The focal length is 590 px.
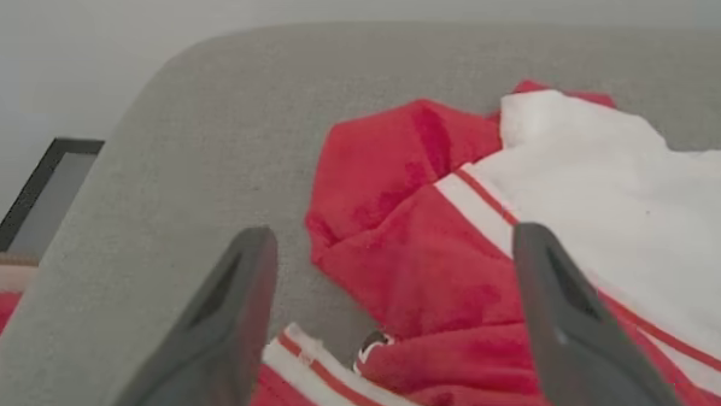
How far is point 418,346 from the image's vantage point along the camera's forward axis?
18.0 centimetres

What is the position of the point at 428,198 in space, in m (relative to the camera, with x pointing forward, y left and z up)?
(0.238, -0.027, 0.002)

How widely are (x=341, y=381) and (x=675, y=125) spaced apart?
0.22 metres

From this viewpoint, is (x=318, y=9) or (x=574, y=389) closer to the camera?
(x=574, y=389)

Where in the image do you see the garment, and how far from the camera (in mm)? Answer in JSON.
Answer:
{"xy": [634, 210], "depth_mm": 240}

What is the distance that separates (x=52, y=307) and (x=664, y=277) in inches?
10.84

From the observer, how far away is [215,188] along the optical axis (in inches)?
12.42

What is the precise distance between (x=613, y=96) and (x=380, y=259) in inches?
6.57

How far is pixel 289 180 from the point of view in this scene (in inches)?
12.17

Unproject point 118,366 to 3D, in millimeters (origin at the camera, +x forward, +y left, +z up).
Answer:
(271, 105, -71)

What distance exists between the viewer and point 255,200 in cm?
30.5

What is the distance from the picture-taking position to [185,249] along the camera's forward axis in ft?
0.98

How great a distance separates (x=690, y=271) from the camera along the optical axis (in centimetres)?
23.4

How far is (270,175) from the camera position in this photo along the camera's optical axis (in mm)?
313

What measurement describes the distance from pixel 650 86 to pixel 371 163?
6.64 inches

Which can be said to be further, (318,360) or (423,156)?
(423,156)

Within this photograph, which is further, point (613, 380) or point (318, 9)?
point (318, 9)

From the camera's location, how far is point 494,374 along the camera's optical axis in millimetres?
168
